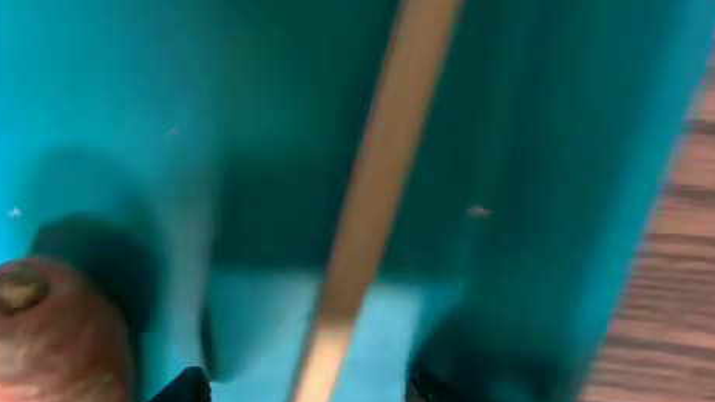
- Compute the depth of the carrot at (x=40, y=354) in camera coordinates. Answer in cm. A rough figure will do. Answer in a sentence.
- The carrot at (x=40, y=354) sits 6 cm from the camera.
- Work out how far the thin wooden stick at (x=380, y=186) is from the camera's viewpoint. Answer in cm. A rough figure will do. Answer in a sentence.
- The thin wooden stick at (x=380, y=186) has a depth from the camera of 8 cm.
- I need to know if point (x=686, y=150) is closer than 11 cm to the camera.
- Yes.
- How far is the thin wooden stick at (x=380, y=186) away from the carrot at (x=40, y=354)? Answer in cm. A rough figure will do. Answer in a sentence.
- The actual distance between the thin wooden stick at (x=380, y=186) and the carrot at (x=40, y=354) is close to 5 cm.
